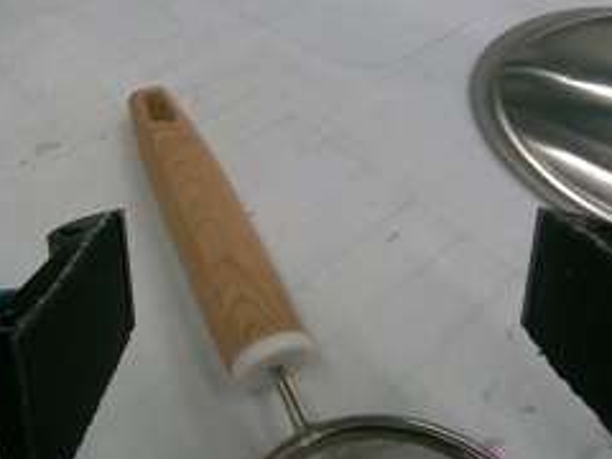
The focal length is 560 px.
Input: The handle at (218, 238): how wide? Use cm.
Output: About 2.1 cm across.
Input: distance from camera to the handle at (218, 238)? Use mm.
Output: Roughly 145 mm from the viewpoint.
